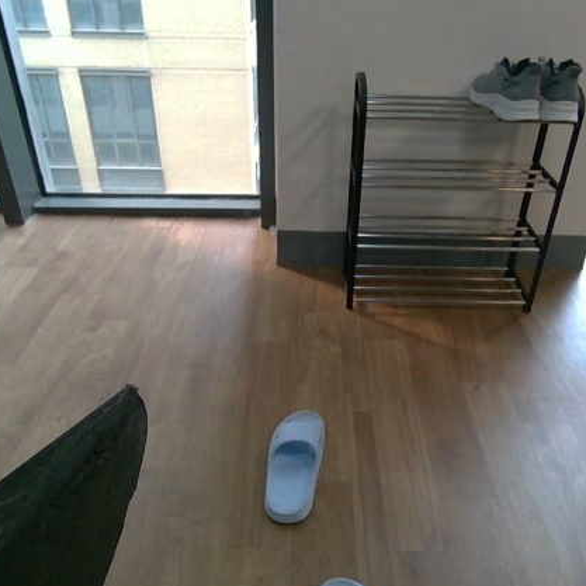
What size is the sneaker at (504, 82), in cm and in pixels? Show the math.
Real span: about 13.3 cm
Opposite edges: (504, 118), (505, 59)
Apparent span = sqrt((505 - 504)^2 + (118 - 59)^2) = 59 px
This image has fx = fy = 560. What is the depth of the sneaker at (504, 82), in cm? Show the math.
Distance = focal length * real span / apparent span = 560 * 13.3 / 59 = 126.2 cm
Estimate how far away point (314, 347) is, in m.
1.203
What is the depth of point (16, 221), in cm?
182.0
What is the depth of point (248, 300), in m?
1.368
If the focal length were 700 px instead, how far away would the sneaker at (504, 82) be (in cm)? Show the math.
Distance = focal length * real span / apparent span = 700 * 13.3 / 59 = 157.8 cm
